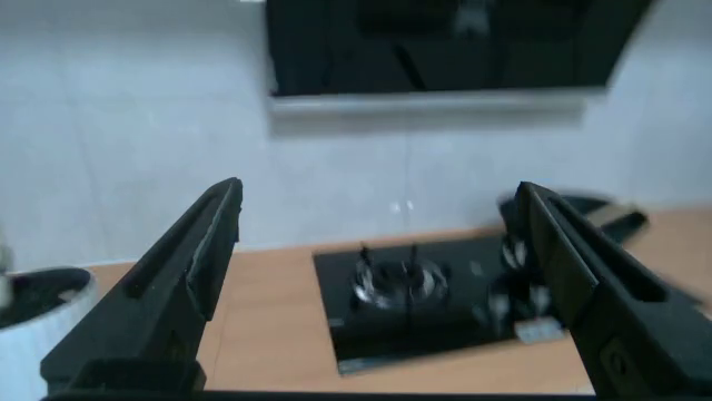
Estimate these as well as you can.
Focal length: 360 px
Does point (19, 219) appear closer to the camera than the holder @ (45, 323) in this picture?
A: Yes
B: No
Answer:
B
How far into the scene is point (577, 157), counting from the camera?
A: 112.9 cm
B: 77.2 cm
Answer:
A
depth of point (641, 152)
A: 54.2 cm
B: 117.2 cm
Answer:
B
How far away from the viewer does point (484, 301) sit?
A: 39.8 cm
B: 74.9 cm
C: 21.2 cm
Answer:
B
